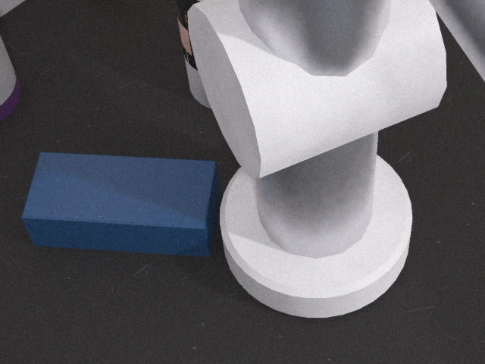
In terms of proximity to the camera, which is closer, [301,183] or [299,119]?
[299,119]

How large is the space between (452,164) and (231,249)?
180mm

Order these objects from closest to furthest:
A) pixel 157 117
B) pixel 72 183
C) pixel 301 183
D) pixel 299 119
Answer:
pixel 299 119, pixel 301 183, pixel 72 183, pixel 157 117

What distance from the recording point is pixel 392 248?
608 mm

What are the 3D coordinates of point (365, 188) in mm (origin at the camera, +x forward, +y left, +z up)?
(569, -74, -4)

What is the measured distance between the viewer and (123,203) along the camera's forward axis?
638 millimetres

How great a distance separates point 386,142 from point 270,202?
0.511ft

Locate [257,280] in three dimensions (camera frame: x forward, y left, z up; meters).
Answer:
(0.606, -0.009, -0.063)

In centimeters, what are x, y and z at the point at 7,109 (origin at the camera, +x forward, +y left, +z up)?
(73.6, 18.2, 5.6)

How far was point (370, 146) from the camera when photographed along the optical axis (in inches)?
21.31

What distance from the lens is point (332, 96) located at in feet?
1.527

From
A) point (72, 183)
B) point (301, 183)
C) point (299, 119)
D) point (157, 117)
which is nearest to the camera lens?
point (299, 119)

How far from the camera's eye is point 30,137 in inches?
28.57

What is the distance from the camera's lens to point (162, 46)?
2.527ft

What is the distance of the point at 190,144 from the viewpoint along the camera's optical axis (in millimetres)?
711

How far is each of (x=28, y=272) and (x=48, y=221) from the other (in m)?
0.044

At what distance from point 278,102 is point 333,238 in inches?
6.17

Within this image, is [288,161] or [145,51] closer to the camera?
[288,161]

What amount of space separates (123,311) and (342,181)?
0.610ft

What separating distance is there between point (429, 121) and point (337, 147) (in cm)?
21.4

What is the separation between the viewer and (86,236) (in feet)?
2.129

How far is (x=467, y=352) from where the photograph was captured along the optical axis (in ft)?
1.974
